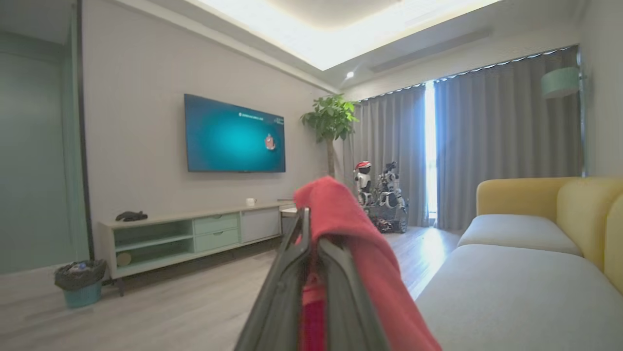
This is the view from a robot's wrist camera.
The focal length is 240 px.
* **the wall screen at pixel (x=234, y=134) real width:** 0.71 m
